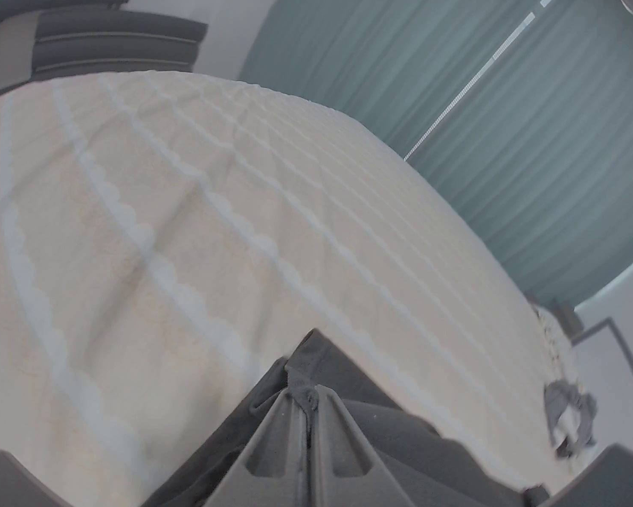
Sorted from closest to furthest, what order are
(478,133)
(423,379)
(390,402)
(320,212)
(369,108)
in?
(390,402) → (423,379) → (320,212) → (478,133) → (369,108)

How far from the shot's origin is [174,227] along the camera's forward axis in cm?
14.3

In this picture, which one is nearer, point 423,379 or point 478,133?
point 423,379

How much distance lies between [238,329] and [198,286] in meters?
0.038

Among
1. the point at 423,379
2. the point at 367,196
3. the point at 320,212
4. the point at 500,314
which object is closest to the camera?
the point at 423,379

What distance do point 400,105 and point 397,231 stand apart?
1377mm

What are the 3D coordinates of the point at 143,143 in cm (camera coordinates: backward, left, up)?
(-17.5, 17.1, 11.5)

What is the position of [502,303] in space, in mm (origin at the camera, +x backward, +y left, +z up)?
(-536, -557, -133)

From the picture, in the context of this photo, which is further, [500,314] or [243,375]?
[500,314]

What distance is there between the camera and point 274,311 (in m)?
0.147

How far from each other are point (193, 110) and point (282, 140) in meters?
0.146

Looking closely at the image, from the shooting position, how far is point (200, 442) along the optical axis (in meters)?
0.075

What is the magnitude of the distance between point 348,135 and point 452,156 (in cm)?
95.9

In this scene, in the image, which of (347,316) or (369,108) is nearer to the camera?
(347,316)

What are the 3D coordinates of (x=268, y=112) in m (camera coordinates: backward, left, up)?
(-0.424, 0.098, 0.300)

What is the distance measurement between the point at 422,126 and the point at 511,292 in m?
1.104

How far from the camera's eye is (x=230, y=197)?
19.5 cm

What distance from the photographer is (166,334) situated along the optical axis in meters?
0.100

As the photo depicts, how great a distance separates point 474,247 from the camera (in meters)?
0.754

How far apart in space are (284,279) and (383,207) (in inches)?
11.22

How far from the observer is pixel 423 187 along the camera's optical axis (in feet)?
2.833

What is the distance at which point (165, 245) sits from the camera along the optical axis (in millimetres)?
132

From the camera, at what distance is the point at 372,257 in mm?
259
